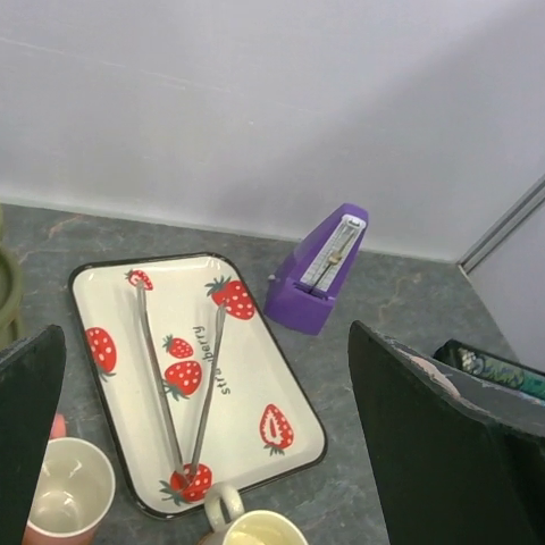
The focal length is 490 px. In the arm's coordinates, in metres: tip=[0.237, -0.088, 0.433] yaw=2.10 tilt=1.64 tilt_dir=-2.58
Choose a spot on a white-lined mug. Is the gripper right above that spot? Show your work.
White-lined mug: pixel (251, 522)
Where the gripper would land: below the picture
Error right in the picture: about 0.155 m
Error up in the picture: about 0.060 m
Picture right, in the arm's axes = (cos(yaw), sin(yaw)) = (cos(2.10), sin(2.10)) = (-0.505, 0.863)
Picture up, in the arm's axes = (-sin(yaw), cos(yaw)) = (-0.863, -0.505)
Move = error right * picture right + error up * picture up = 0.155 * (-0.505, 0.863) + 0.060 * (-0.863, -0.505) = (-0.130, 0.103) m
Goal = tip + move = (0.237, -0.088) + (-0.130, 0.103) = (0.107, 0.015) m
Distance to move = sqrt((-0.130)^2 + 0.103^2) = 0.166 m
Lined up (within 0.02 m)? 0.166 >= 0.02, so no
